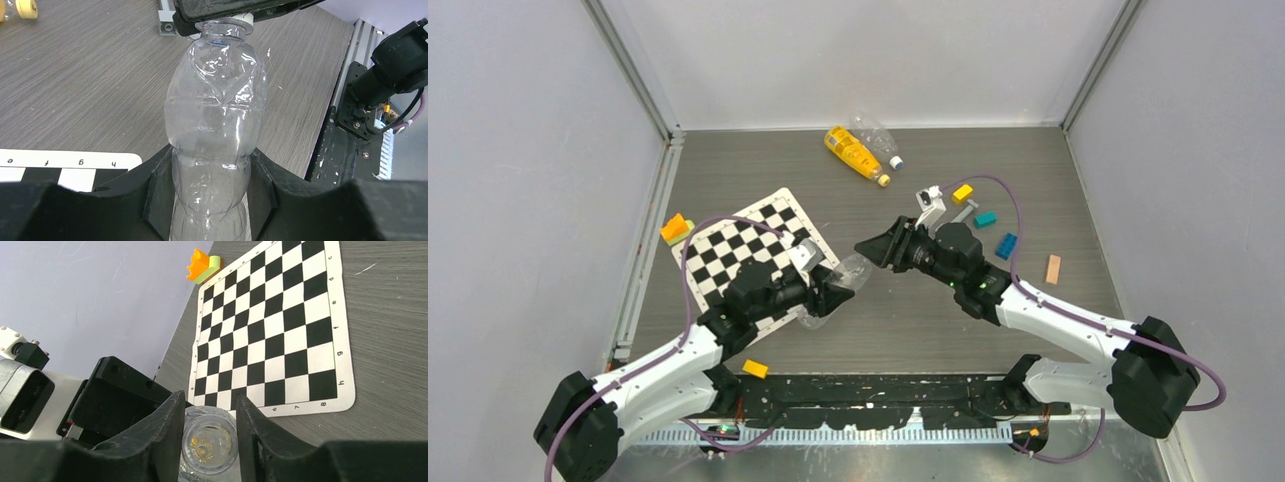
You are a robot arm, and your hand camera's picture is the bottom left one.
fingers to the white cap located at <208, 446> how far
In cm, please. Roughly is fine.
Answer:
It's 3 cm.
